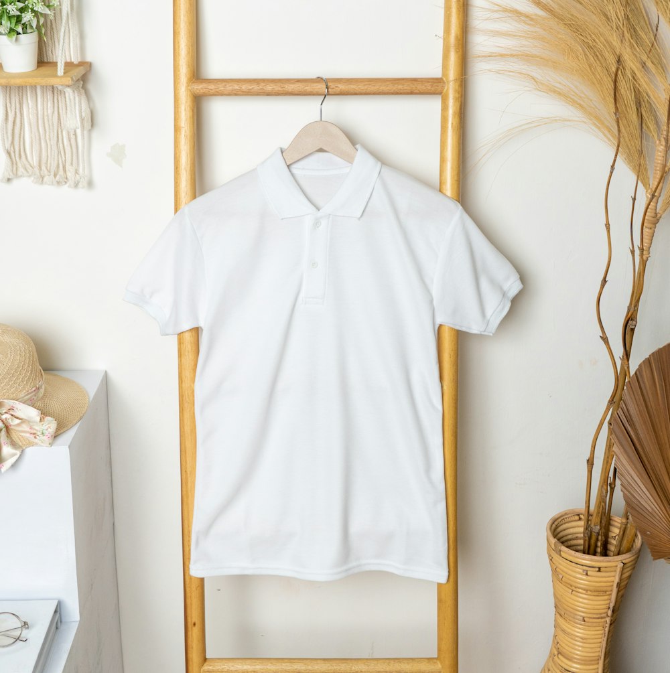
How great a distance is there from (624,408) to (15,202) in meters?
1.01

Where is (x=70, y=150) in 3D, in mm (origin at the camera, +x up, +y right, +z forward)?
(294, -418, 1262)

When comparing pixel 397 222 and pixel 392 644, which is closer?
pixel 397 222

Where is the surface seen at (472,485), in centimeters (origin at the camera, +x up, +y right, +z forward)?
(-28, 26, 149)

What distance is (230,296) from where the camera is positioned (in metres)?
1.22

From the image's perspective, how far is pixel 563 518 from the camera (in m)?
1.37

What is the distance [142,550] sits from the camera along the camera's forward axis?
1.48m

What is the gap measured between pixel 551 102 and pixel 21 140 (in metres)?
0.85

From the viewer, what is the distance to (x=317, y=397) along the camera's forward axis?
4.07ft

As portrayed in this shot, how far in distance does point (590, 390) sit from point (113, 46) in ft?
3.30

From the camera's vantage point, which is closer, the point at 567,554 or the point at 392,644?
the point at 567,554

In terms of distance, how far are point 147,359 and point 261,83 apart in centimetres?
51

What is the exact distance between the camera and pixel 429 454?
1.27 m

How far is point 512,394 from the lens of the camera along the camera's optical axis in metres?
1.45

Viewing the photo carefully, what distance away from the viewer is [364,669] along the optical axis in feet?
4.43

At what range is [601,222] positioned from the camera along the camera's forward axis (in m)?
1.38

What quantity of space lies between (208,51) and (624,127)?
0.66 metres

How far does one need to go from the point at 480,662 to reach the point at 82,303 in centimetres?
104

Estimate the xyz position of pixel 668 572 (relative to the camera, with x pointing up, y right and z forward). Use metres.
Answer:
(-0.46, 0.65, 1.57)

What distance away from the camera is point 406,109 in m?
1.30
